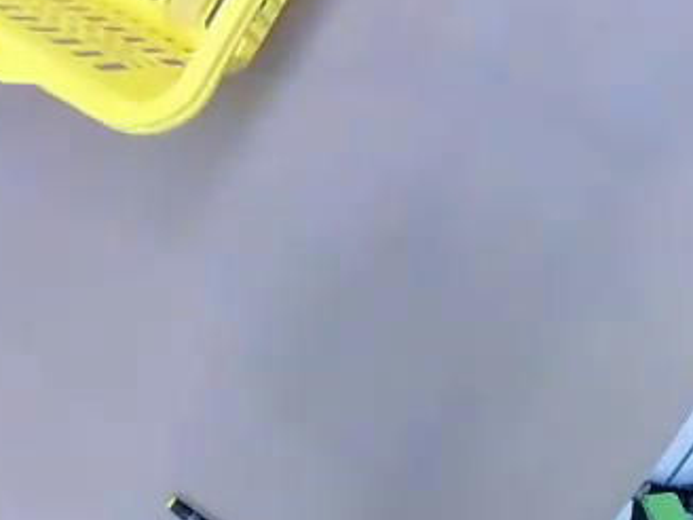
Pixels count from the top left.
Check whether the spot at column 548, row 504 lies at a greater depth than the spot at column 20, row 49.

yes

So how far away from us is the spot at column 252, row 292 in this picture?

Close to 18 inches.

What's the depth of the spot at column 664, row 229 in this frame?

Roughly 17 inches.

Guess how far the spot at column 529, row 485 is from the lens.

18 inches.

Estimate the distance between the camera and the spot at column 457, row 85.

The spot at column 457, row 85 sits about 17 inches away.

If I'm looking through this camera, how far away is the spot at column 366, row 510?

About 19 inches.

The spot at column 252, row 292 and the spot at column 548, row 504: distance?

Around 9 inches.

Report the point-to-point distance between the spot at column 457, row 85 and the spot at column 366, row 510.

Estimated: 11 inches.

